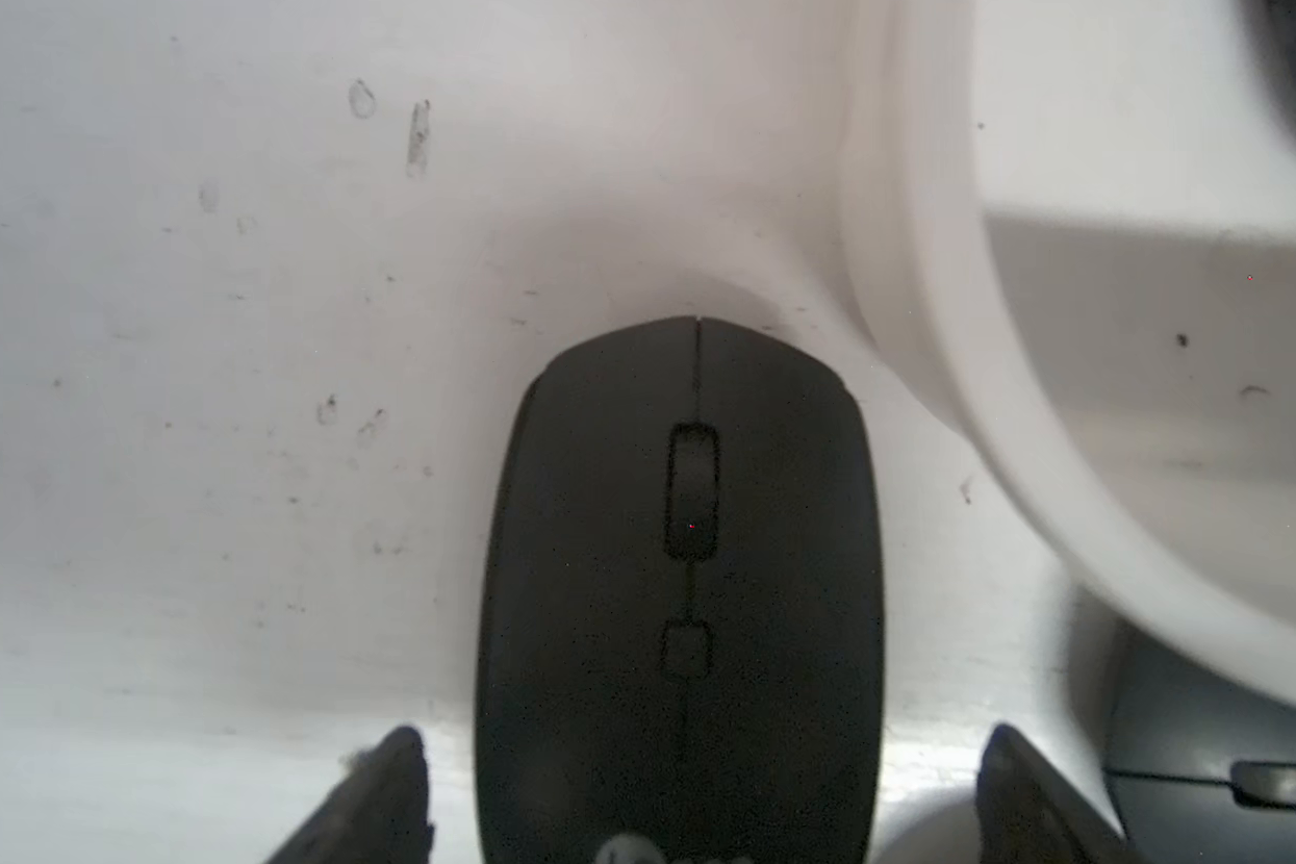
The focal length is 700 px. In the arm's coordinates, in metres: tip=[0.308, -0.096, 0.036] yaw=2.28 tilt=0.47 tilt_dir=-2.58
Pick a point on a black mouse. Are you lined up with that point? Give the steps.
Black mouse: pixel (678, 694)
Going straight down, the gripper lands at: (698, 758)
Error right in the picture: about -0.004 m
Error up in the picture: about 0.010 m
Picture right, in the arm's axes = (cos(yaw), sin(yaw)) = (cos(2.28), sin(2.28)) = (-0.651, 0.759)
Picture up, in the arm's axes = (-sin(yaw), cos(yaw)) = (-0.759, -0.651)
Move = error right * picture right + error up * picture up = -0.004 * (-0.651, 0.759) + 0.010 * (-0.759, -0.651) = (-0.005, -0.010) m
New position = tip + move = (0.308, -0.096) + (-0.005, -0.010) = (0.303, -0.106) m
Length of the move = sqrt((-0.005)^2 + (-0.010)^2) = 0.011 m
Lined up (within 0.02 m)? 0.011 < 0.02, so yes
